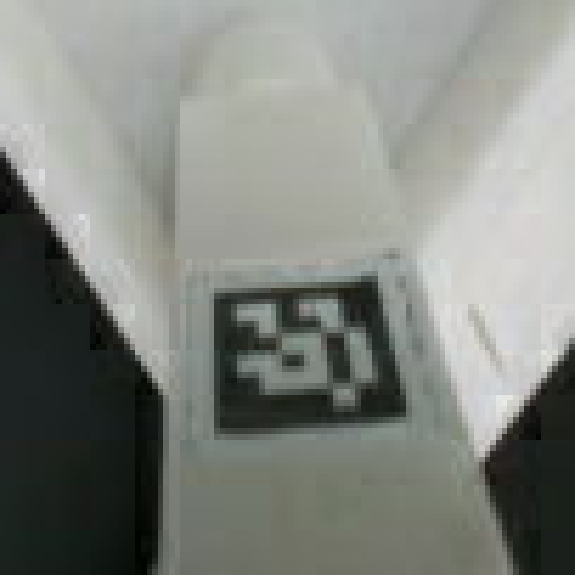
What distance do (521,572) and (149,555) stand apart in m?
0.087

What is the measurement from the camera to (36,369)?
0.187 metres

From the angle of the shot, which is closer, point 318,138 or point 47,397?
point 318,138

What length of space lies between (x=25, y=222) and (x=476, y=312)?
8.9 cm

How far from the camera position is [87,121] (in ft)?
0.548

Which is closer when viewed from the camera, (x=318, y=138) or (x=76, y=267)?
(x=318, y=138)

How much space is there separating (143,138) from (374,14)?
0.155 feet

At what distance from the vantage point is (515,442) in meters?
0.202

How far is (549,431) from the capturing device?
0.202 m

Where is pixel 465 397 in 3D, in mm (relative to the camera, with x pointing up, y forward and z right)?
(-12, 167, 33)

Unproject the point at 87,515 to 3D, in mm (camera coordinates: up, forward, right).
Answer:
(-28, 196, -44)

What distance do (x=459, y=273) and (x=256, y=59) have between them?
0.142 feet

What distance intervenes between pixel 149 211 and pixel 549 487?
0.100 m

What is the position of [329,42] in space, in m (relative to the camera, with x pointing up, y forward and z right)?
(0.027, 0.175, 0.008)

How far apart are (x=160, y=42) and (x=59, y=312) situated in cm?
4.0

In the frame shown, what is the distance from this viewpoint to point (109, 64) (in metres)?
0.172

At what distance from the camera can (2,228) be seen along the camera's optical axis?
0.588ft

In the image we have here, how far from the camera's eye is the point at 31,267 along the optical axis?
0.182 metres

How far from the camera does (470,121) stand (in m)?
0.164

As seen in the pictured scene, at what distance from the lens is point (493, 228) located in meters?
0.158
